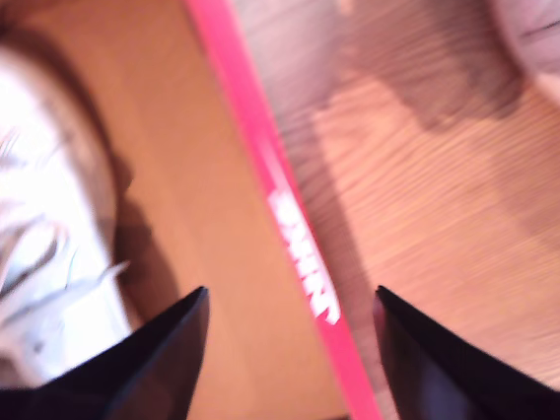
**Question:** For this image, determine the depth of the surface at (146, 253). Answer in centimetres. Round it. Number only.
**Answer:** 30

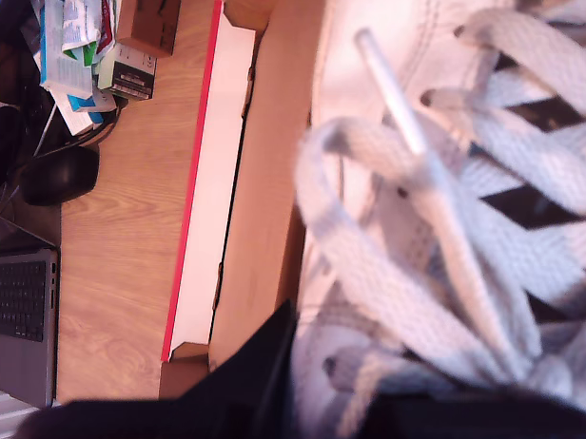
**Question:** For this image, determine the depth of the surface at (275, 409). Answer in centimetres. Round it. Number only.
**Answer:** 9

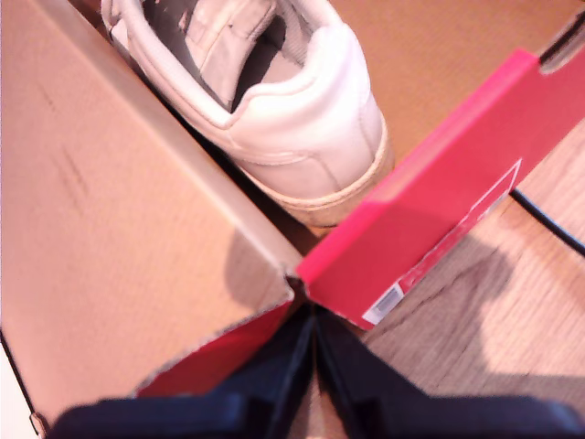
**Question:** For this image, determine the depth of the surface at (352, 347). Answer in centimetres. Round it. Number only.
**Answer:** 10

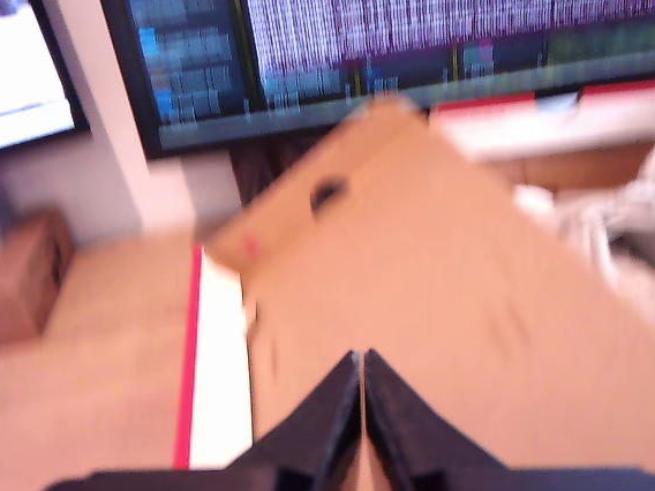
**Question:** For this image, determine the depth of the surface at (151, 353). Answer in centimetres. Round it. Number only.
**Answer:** 38

